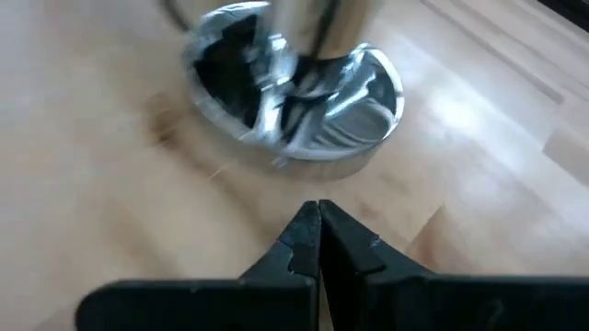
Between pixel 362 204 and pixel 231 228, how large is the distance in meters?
0.06

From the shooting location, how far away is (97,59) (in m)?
0.14

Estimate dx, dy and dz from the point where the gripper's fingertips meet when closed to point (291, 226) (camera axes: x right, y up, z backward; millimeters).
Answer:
(-12, 2, 29)

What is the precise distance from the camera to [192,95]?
0.14 metres

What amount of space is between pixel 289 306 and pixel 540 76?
287 millimetres

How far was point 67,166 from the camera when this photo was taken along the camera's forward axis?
0.10 metres

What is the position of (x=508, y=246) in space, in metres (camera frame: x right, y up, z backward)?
(0.094, -0.035, -0.130)

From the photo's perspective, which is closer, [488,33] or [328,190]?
[328,190]

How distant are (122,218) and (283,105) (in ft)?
0.24

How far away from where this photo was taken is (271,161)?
12.5 cm

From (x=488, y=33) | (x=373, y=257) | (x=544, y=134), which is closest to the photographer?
(x=373, y=257)

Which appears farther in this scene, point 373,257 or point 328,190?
point 328,190

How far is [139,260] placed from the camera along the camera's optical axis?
0.09 meters

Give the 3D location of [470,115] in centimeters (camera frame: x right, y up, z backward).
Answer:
(10.6, 3.2, -18.0)

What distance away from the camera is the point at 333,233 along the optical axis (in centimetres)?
7.9

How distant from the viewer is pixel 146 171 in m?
0.11

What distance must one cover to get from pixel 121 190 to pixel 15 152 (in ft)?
0.13

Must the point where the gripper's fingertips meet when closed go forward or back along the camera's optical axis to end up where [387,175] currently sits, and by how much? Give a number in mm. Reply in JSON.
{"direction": "forward", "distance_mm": 29}

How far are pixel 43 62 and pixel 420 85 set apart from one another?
0.646 feet

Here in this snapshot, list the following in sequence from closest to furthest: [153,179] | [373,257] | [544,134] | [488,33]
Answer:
[373,257] < [153,179] < [544,134] < [488,33]

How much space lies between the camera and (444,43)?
22.6 centimetres

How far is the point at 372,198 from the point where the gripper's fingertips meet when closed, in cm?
2.9

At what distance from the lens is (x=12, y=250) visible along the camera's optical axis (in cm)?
8.8

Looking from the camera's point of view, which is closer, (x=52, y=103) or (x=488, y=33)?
(x=52, y=103)

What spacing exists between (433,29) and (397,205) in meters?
0.18

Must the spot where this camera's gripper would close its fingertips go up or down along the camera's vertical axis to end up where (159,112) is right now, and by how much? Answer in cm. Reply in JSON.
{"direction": "up", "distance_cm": 4.2}

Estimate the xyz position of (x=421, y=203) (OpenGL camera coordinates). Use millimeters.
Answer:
(56, -17, -133)
